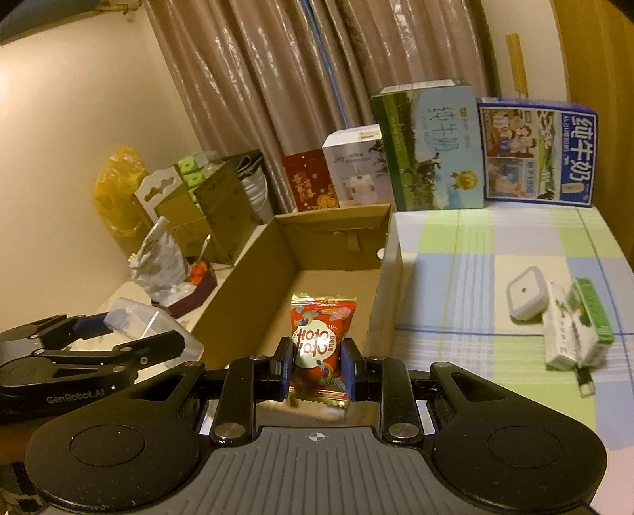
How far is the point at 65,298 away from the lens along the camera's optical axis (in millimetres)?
1163

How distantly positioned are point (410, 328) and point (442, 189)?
13.09 inches

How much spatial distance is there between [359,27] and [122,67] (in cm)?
142.1

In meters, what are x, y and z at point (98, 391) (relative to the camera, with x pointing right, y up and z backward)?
(-0.107, -0.057, -0.108)

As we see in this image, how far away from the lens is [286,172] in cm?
66.9

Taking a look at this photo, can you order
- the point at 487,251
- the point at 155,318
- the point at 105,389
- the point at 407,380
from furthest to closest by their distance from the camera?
the point at 487,251 > the point at 155,318 > the point at 105,389 > the point at 407,380

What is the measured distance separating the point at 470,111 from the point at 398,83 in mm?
972

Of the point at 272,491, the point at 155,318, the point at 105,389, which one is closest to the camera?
the point at 272,491

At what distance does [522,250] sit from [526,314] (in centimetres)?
17.2

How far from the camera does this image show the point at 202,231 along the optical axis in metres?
1.203

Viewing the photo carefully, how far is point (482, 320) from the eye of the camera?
372 millimetres

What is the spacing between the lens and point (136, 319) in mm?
180

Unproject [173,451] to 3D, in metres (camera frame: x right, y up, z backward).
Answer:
(-0.029, -0.035, -0.047)

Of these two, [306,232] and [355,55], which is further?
[355,55]

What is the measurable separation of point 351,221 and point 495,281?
0.255 metres

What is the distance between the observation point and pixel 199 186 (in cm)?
114.7

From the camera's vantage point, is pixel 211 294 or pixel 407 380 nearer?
pixel 407 380

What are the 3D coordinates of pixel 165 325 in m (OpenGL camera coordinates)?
(-0.103, -0.035, -0.183)

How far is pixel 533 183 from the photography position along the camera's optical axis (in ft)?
1.621

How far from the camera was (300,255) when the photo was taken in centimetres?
55.8

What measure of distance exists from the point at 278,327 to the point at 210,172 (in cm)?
113.9

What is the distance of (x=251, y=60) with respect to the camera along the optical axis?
1.289m

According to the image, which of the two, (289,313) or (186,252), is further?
(186,252)
